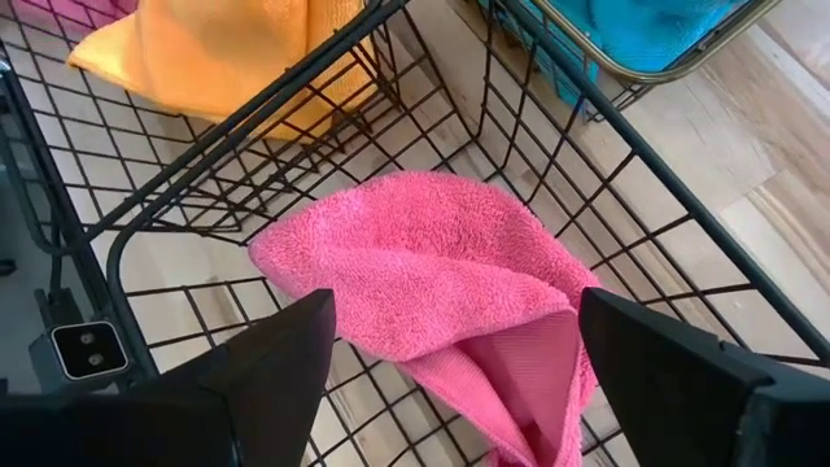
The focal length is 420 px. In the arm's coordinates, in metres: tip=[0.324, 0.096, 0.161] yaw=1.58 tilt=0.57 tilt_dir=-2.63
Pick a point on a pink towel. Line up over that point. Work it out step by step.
Pink towel: at (454, 278)
Spot straight below the gripper: (504, 299)
Offset right in the image ≈ -0.025 m
Offset up in the image ≈ 0.010 m
Image right, in the arm's axes = (cos(yaw), sin(yaw)) = (cos(1.58), sin(1.58)) = (-0.009, 1.000)
Image up, in the arm's axes = (-sin(yaw), cos(yaw)) = (-1.000, -0.009)
Move = offset right * image right + offset up * image up = -0.025 * (-0.009, 1.000) + 0.010 * (-1.000, -0.009) = (-0.010, -0.025) m
New position = tip + move = (0.324, 0.096) + (-0.010, -0.025) = (0.314, 0.071) m
Length of the move = sqrt((-0.010)^2 + (-0.025)^2) = 0.027 m
Lined up to begin with (within 0.02 m)? 0.027 >= 0.02, so no
